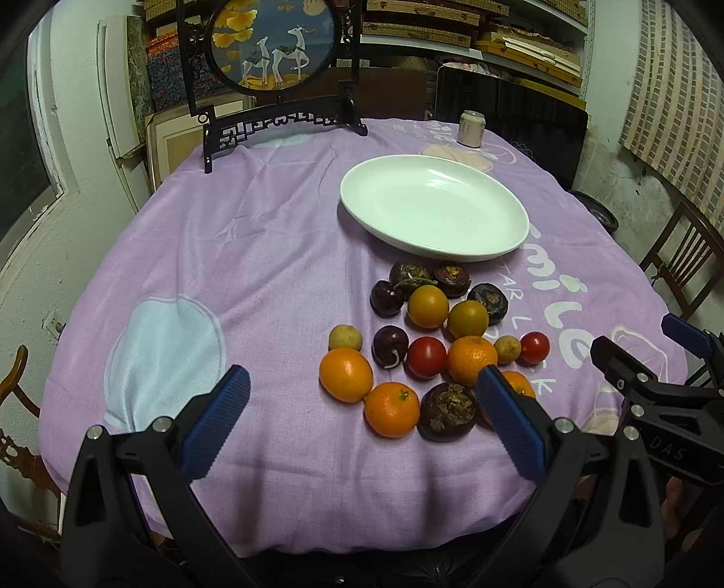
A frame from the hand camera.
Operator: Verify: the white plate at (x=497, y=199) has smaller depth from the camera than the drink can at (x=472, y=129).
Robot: yes
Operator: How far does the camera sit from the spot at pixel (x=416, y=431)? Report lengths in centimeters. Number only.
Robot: 17.3
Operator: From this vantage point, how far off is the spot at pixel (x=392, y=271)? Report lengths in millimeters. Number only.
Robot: 262
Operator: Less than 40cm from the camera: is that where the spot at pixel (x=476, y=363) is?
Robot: yes
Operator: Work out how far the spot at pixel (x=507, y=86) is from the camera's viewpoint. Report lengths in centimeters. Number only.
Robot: 94.7
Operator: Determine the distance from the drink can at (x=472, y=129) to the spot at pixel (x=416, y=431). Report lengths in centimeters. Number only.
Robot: 66.4
